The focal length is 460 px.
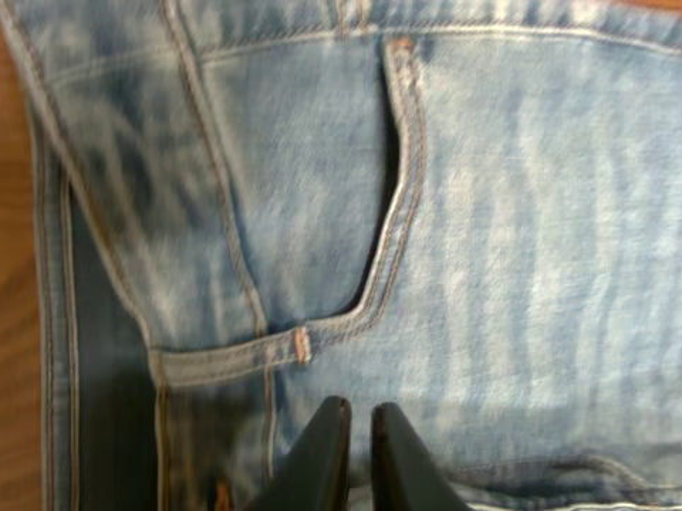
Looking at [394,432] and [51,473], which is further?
[51,473]

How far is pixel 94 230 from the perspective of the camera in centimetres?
14.1

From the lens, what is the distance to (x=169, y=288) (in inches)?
5.81

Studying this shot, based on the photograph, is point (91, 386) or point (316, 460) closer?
point (316, 460)

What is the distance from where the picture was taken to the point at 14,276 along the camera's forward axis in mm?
144

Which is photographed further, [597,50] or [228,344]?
[597,50]

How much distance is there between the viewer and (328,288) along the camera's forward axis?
0.157 m

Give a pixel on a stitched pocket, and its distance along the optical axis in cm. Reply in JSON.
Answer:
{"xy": [333, 213], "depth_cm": 15.4}

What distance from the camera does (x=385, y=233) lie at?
15.8 cm

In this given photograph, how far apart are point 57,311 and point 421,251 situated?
0.387 ft

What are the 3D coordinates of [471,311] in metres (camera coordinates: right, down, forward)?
(0.047, 0.020, 0.165)

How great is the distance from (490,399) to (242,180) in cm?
12.6

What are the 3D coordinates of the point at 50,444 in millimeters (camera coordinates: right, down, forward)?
(-94, 62, 154)

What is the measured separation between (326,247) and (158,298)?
0.182 feet

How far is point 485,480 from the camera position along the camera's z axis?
188 mm

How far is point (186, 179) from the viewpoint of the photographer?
14.3 centimetres

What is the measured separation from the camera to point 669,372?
199mm

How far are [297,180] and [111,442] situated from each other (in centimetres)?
10.7
